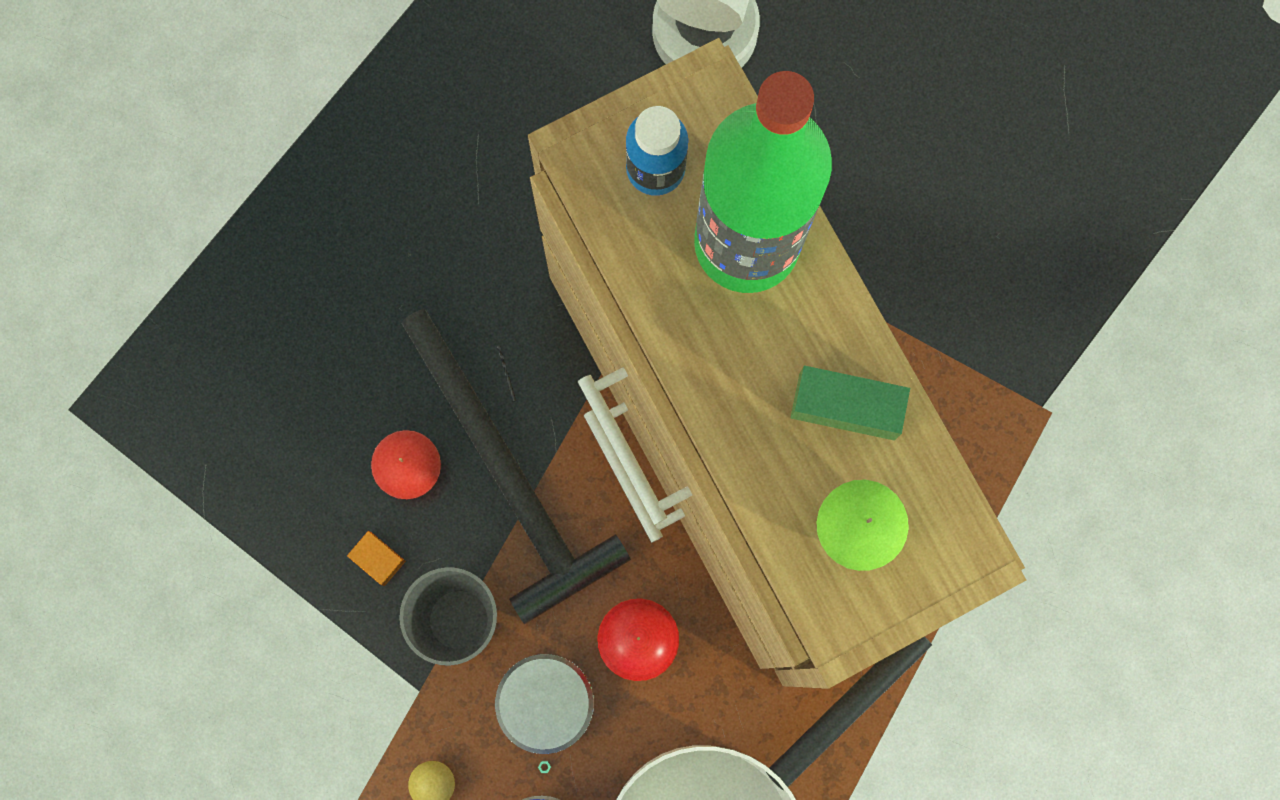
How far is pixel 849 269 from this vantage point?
3.934ft

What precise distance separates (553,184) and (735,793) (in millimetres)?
579

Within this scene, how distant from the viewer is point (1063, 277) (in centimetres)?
155.8

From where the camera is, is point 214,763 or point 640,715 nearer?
point 640,715

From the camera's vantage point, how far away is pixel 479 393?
60.50 inches

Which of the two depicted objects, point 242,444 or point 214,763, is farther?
point 214,763

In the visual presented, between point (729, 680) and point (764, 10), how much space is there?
2.056 feet

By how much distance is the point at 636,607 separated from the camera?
1.450 meters

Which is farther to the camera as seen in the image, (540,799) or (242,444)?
(242,444)

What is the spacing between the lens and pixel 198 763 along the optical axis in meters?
2.378

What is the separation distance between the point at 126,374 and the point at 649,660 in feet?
1.786

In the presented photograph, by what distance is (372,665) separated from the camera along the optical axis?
2.401m

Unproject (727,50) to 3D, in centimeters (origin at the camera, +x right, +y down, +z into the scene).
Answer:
(6.3, -25.3, 122.5)

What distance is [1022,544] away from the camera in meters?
2.435

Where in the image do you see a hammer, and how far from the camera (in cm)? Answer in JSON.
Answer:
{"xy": [513, 484], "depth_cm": 149.6}

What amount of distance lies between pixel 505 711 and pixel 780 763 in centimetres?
24.2

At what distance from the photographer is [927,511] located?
3.843 ft

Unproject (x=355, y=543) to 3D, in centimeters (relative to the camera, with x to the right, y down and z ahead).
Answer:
(-25.5, 12.9, 151.4)
